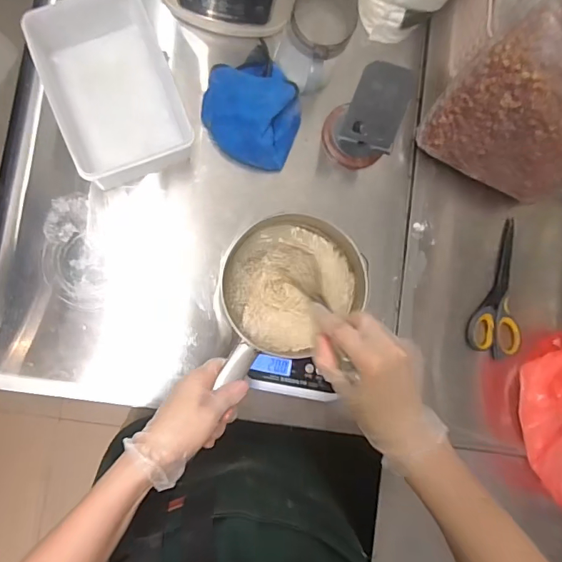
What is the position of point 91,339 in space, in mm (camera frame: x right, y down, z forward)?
(-252, 77, 572)

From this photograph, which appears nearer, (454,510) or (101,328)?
(454,510)

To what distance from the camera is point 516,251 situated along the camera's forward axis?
133.9 centimetres

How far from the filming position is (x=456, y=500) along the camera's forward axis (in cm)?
39.6

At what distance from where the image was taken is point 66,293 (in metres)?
0.562

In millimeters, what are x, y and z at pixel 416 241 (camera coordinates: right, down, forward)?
(186, -55, 661)

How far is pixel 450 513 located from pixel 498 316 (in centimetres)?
34.7

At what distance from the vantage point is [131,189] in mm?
598

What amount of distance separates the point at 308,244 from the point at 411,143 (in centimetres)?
24.8

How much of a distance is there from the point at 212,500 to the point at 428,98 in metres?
0.636

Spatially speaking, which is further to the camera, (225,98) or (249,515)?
(225,98)

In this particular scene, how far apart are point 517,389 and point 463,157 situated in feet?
1.084

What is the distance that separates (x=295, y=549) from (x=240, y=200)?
42.8 cm

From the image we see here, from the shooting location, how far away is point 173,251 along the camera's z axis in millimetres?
627

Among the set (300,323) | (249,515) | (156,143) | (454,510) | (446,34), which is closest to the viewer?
(454,510)

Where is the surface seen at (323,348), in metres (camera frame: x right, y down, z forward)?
(0.039, 0.065, 0.439)

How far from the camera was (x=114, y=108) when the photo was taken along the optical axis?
59.6cm

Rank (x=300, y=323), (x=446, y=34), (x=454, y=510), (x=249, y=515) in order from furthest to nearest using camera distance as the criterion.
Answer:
1. (x=446, y=34)
2. (x=300, y=323)
3. (x=249, y=515)
4. (x=454, y=510)

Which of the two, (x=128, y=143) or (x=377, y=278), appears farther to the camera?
(x=377, y=278)

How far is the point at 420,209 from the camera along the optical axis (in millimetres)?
680

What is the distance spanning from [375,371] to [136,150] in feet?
1.375

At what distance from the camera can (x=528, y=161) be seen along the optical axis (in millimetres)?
596

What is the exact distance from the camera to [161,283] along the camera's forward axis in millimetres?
620
